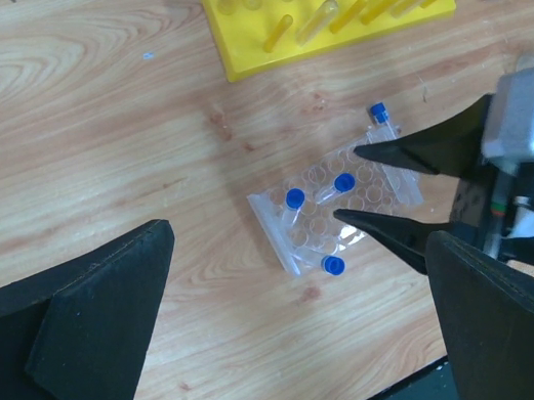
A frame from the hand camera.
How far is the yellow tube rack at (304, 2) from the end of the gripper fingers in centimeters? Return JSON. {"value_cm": 29}
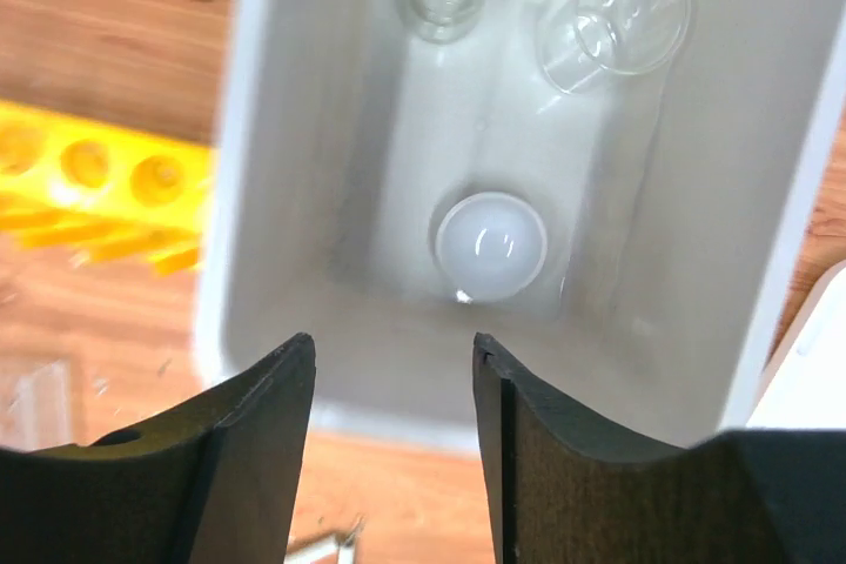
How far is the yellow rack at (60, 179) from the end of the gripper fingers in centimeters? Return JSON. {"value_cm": 18}
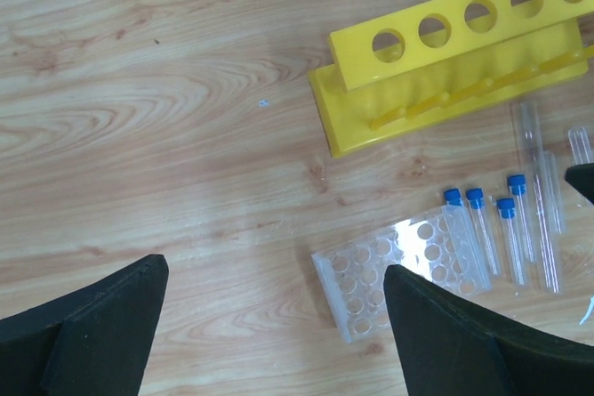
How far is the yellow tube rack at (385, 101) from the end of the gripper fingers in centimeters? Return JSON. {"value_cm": 23}
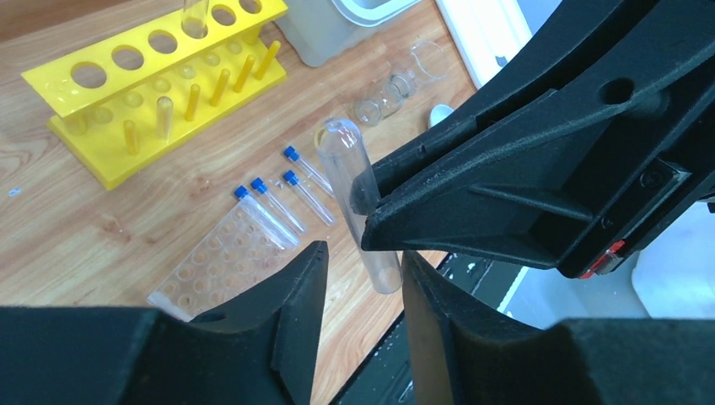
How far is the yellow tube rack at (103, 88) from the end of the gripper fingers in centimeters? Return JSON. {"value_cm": 26}
